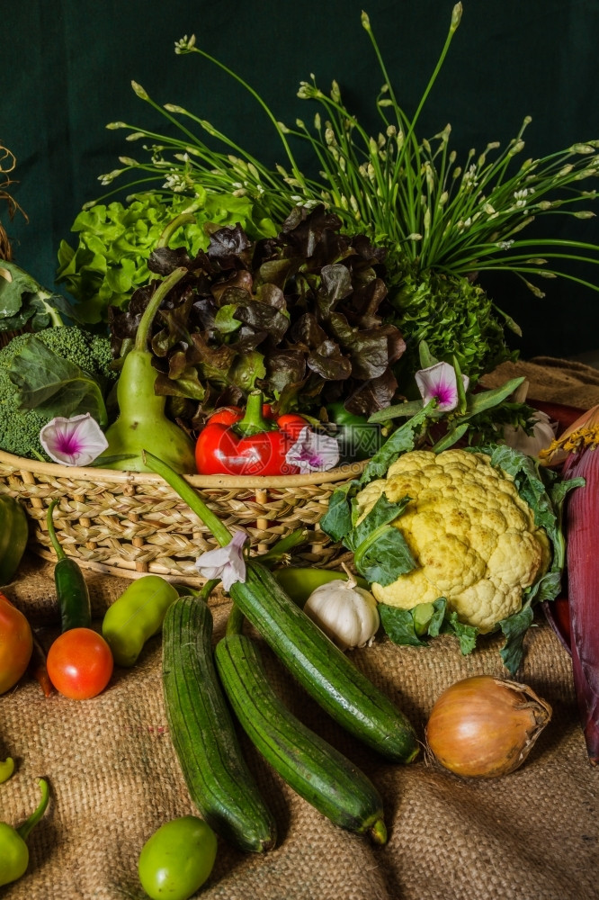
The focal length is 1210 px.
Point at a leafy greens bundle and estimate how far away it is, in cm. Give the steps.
Location: (272, 319)
Edge pixels: (112, 330), (393, 325)
Size in the image = sqrt((393 - 112)**2 + (330 - 325)**2) = 281 px
True size ~ 21.0 cm
Distance from the camera = focal length * true size / size in the image = 1210 * 21.0 / 281 = 90.4 cm
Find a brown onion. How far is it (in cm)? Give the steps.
Location: (485, 726)
Edge pixels: (427, 744), (549, 706)
Size in the image = sqrt((549 - 427)**2 + (744 - 706)**2) = 128 px
True size ~ 7.7 cm
Distance from the camera = focal length * true size / size in the image = 1210 * 7.7 / 128 = 72.8 cm
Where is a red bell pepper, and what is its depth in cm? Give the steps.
Location: (247, 441)
Edge pixels: (195, 451), (308, 425)
Size in the image = sqrt((308 - 195)**2 + (451 - 425)**2) = 116 px
True size ~ 8.4 cm
Distance from the camera = focal length * true size / size in the image = 1210 * 8.4 / 116 = 87.6 cm
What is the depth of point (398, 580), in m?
0.805
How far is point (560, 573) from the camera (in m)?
0.832
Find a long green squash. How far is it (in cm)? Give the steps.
Location: (306, 645)
Edge pixels: (144, 454), (406, 761)
Size in the image = sqrt((406 - 144)**2 + (761 - 454)**2) = 404 px
True size ~ 24.8 cm
Distance from the camera = focal length * true size / size in the image = 1210 * 24.8 / 404 = 74.3 cm
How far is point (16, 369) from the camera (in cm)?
87.0
